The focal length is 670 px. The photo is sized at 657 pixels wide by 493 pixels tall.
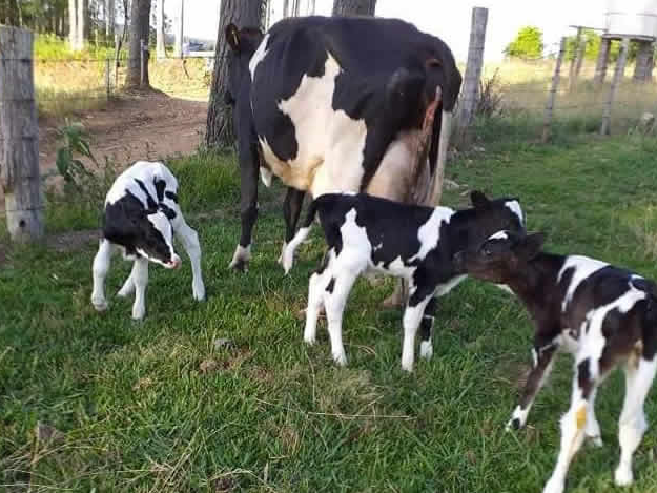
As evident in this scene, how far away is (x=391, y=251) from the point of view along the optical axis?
387 centimetres

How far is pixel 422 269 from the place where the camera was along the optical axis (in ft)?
12.6

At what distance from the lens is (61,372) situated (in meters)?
3.60

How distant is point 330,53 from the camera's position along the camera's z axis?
468 cm

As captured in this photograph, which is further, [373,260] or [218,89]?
[218,89]

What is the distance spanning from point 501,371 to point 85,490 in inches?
92.3

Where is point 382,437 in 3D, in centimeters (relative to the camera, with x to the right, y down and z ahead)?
(26, 92, 323)

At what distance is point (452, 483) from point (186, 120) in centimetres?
1504

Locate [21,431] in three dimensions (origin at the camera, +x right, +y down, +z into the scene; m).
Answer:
(-1.42, 0.85, 3.11)

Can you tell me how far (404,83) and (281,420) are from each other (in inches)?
89.7

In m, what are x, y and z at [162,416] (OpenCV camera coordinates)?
(-0.81, 0.83, 3.27)

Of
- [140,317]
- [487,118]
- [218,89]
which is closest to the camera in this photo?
[140,317]

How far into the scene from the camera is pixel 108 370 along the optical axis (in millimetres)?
3643

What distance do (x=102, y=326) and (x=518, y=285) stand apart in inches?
98.9

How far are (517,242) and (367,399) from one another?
111 cm

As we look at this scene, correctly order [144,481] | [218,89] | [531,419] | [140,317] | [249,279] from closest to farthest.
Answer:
[144,481], [531,419], [140,317], [249,279], [218,89]

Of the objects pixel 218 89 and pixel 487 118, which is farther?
pixel 487 118

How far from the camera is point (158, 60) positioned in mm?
26986

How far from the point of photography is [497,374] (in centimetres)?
388

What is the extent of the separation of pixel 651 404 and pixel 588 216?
428 cm

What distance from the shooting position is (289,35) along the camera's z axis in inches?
201

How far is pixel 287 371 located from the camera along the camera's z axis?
369 cm
